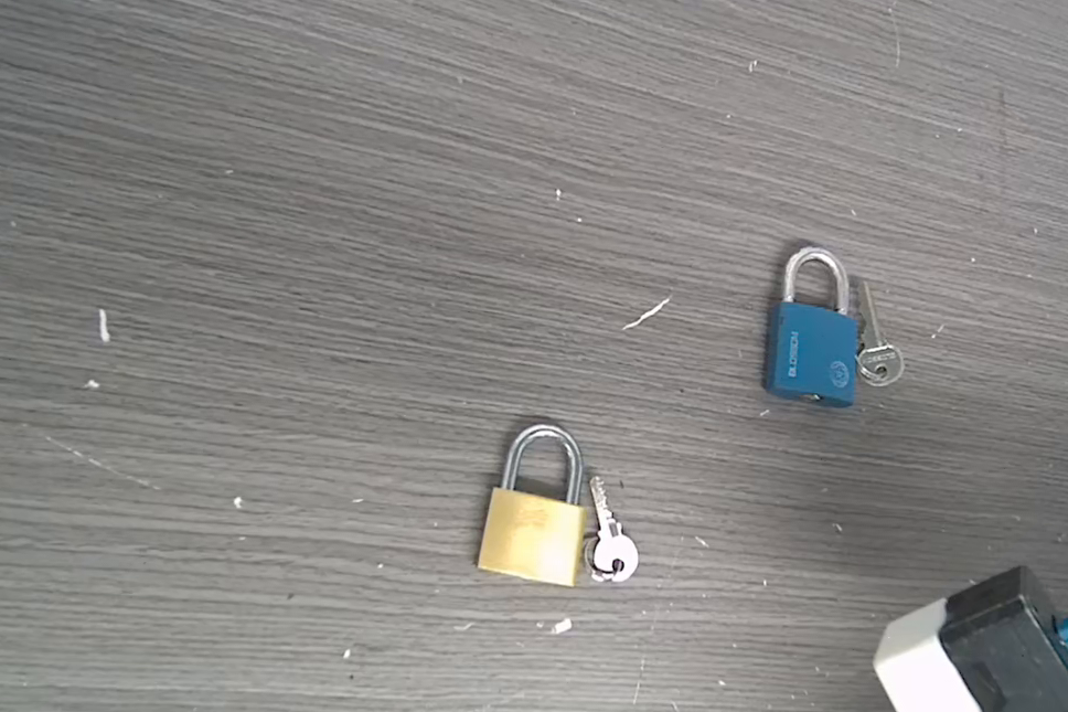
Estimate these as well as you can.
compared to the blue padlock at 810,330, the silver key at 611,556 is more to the left in this shot.
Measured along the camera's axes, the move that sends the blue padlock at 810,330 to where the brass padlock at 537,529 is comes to 4.2 inches left, 2.7 inches down and 1.7 inches back.
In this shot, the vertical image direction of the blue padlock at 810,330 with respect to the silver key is up.
